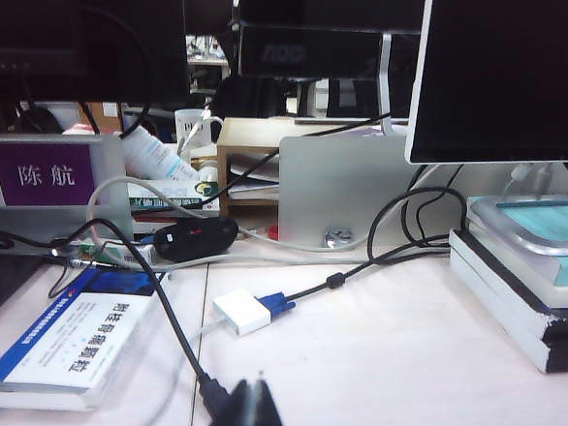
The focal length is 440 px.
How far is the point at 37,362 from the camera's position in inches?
14.89

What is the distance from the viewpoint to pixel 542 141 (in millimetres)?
429

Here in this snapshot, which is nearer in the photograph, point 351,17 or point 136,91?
point 136,91

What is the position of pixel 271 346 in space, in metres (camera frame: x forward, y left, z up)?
(0.438, 0.012, -0.133)

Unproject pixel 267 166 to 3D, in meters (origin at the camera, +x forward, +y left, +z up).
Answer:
(0.646, 0.025, 0.069)

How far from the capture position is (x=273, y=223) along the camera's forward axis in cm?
68.4

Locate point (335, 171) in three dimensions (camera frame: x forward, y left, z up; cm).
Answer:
(58.8, -7.0, 5.5)

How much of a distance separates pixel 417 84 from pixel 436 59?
0.085 feet

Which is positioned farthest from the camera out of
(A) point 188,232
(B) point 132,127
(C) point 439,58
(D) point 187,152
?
(D) point 187,152

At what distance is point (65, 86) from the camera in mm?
606

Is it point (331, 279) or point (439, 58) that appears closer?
point (439, 58)

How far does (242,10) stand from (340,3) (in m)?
0.150

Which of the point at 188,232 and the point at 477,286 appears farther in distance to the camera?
the point at 188,232

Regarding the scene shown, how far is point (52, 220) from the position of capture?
56.8 centimetres

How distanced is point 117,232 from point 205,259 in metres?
0.136

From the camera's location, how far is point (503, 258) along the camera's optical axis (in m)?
0.490

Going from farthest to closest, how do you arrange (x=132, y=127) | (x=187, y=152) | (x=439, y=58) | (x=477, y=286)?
(x=187, y=152) → (x=132, y=127) → (x=477, y=286) → (x=439, y=58)

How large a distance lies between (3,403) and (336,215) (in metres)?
0.423

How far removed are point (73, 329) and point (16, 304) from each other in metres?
0.123

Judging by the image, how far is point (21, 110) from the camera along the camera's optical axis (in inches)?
24.66

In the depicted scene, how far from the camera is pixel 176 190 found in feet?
2.125

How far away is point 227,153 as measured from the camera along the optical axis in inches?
25.27

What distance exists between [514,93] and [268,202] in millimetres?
364
